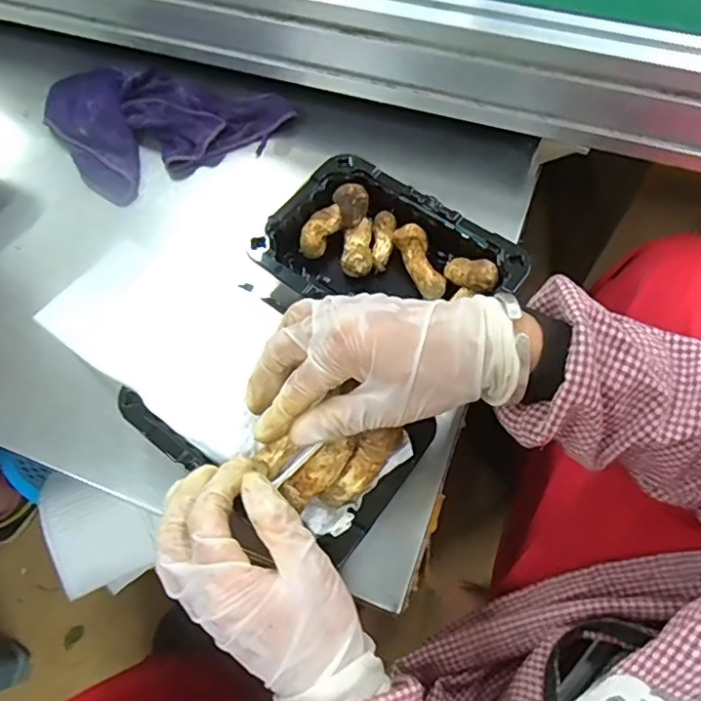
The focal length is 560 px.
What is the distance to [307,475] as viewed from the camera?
0.331m

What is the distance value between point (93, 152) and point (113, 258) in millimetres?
118

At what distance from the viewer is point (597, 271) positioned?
1.009 m

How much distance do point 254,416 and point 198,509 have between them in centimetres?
7.5

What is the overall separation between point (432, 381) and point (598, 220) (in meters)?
0.806

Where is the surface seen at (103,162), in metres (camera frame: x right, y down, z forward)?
(-0.222, -0.169, 0.506)

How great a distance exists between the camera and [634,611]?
360 millimetres

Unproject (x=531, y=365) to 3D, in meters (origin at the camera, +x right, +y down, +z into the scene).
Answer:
(0.092, 0.008, 0.286)

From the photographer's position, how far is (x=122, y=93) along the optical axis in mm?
536

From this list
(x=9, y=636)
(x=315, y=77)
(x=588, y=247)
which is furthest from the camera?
(x=588, y=247)

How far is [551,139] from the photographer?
456 millimetres

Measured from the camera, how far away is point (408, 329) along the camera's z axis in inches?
11.37

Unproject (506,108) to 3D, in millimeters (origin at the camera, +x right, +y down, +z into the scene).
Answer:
(124, -193, 449)

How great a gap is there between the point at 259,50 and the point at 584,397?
397 mm

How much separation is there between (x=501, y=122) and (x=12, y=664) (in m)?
0.878

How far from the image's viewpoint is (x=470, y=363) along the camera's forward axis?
28.5 centimetres

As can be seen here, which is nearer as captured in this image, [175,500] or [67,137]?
[175,500]

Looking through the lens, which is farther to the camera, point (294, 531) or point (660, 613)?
point (660, 613)

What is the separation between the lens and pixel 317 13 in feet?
1.423

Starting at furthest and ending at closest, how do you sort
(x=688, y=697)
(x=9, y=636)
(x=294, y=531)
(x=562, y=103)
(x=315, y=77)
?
(x=9, y=636)
(x=315, y=77)
(x=562, y=103)
(x=294, y=531)
(x=688, y=697)

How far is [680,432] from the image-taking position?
0.294 metres

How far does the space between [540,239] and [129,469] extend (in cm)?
84.2

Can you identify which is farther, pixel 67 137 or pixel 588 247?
pixel 588 247
